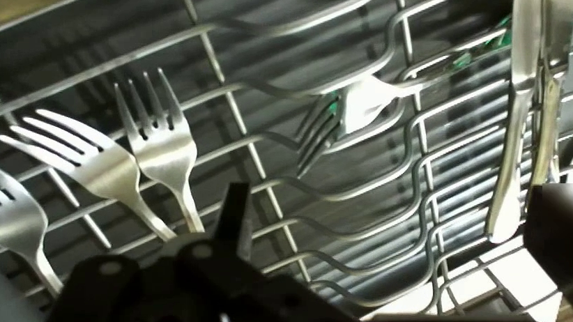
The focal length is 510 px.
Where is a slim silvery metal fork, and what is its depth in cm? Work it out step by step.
Pixel: (160, 139)
Edge pixels: (138, 165), (195, 143)
Apparent size = sqrt((195 - 138)^2 + (165 - 143)^2) = 61 px
True size ≈ 2.7 cm
Depth = focal length * true size / apparent size = 510 * 2.7 / 61 = 22.6 cm
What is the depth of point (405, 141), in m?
0.29
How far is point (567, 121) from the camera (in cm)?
31.3
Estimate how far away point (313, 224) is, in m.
0.30
